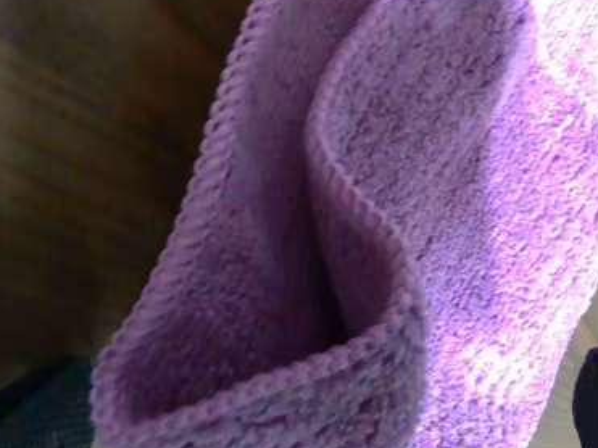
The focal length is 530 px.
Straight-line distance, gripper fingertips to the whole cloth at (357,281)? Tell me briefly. The whole cloth at (357,281) is located 2.6 centimetres from the end effector's fingertips.
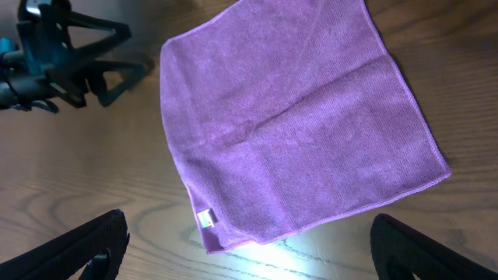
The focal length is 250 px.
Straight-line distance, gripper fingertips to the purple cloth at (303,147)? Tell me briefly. The purple cloth at (303,147) is located 20.6 centimetres from the end effector's fingertips.
